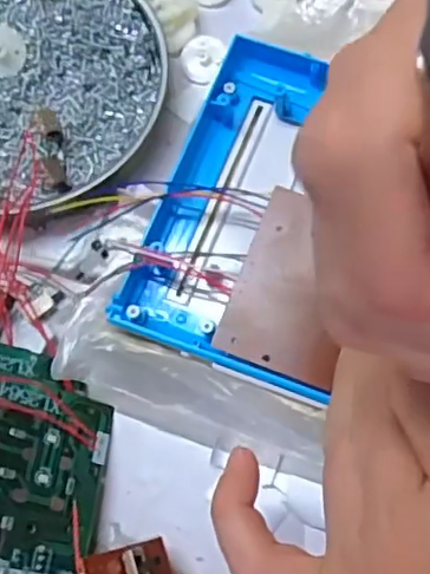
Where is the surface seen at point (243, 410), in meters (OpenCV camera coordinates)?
(0.011, 0.046, 0.259)

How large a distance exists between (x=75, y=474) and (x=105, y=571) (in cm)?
4.2

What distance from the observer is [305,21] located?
329 millimetres

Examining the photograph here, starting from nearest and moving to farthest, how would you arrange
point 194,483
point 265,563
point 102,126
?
point 265,563, point 194,483, point 102,126

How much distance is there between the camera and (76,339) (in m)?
0.276

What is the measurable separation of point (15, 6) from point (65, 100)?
0.171 ft

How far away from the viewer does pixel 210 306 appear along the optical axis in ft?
0.900

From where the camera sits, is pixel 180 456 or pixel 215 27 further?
pixel 215 27

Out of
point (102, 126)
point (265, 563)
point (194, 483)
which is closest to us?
point (265, 563)

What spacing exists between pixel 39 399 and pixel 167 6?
7.93 inches

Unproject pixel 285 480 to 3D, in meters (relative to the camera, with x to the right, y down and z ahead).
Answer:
(0.028, 0.077, 0.276)

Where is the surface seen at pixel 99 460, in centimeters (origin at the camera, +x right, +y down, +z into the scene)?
(-4.5, 6.9, 28.3)

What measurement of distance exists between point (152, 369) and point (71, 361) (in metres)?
0.033

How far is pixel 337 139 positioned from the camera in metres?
0.109

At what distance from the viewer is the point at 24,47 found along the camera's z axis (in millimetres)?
338

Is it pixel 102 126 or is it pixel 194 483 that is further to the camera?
pixel 102 126

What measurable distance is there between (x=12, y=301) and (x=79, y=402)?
56 millimetres

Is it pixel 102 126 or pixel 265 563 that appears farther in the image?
pixel 102 126

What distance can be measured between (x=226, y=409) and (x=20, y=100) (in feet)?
0.598

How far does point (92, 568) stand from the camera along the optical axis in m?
0.243

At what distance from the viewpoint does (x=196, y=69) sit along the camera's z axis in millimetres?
339

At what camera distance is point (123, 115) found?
0.332 metres

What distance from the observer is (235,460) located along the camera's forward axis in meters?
0.219
